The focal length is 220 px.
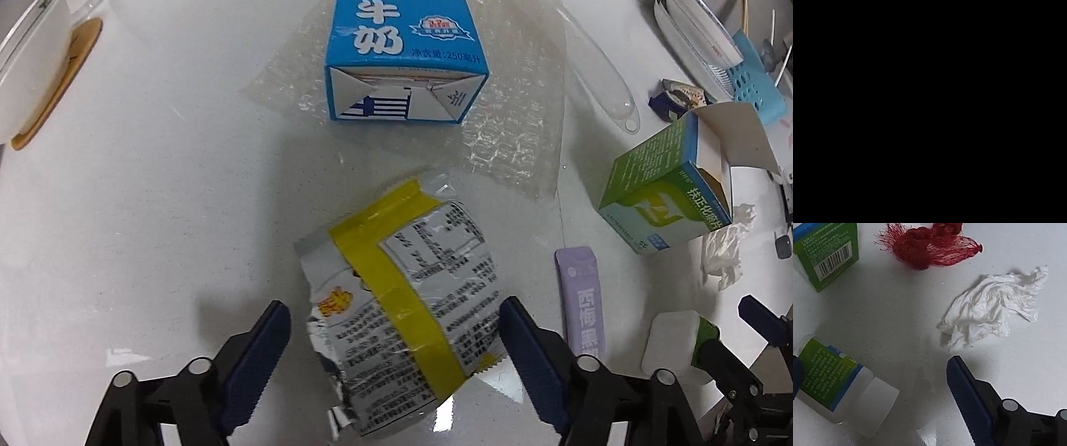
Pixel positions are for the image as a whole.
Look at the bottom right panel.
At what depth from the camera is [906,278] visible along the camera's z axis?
0.177m

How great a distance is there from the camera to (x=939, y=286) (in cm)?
18.3

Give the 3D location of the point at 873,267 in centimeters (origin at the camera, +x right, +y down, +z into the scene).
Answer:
(-4.6, -5.6, 17.3)

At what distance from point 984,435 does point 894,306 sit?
0.122 meters

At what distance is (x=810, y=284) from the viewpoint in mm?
142

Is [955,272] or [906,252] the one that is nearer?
[906,252]

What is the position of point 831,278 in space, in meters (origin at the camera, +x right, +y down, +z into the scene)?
(-0.077, -0.043, 0.157)

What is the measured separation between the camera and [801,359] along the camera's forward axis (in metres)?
0.110

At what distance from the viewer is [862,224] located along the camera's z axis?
0.178 m

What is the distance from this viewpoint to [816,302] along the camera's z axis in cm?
15.6

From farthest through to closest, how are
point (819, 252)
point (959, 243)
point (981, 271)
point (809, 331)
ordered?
point (981, 271) → point (959, 243) → point (809, 331) → point (819, 252)

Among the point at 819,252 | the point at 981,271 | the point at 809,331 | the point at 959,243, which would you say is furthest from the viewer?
the point at 981,271

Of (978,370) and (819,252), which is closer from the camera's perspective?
(819,252)

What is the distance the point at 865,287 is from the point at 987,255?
0.396 ft

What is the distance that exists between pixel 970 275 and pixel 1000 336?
0.060 meters

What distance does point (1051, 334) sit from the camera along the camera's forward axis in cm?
20.2

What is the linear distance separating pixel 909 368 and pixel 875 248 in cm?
10.5

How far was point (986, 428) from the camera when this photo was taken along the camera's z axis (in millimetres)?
77

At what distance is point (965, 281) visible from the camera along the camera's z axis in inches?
7.47

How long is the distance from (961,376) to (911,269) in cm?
11.1

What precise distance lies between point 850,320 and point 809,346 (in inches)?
2.02

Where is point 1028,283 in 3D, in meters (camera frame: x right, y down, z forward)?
(0.081, -0.038, 0.163)

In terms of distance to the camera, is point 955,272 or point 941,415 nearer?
point 941,415
